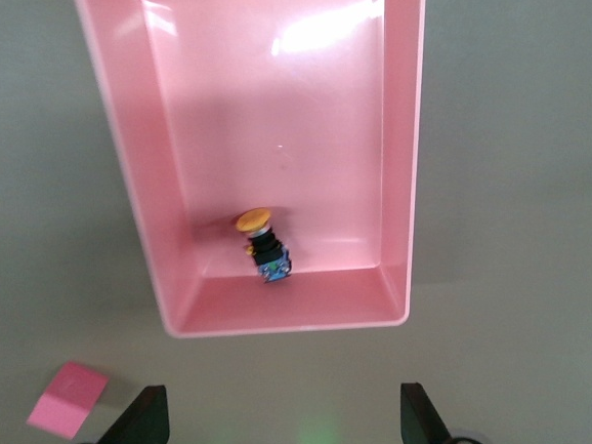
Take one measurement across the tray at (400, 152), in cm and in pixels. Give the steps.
Real size ≈ 24.6 cm
Edge pixels: (122, 167), (416, 167)
Size in pixels = 416 − 122 = 294 px
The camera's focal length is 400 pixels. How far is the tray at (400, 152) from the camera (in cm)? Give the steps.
Distance = focal length × real size / size in pixels = 400 × 24.6 / 294 = 33.5 cm
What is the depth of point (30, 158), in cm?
41.9
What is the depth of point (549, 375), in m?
0.559
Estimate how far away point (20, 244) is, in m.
0.463
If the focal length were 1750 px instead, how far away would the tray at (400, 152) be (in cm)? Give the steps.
Distance = focal length × real size / size in pixels = 1750 × 24.6 / 294 = 146.4 cm
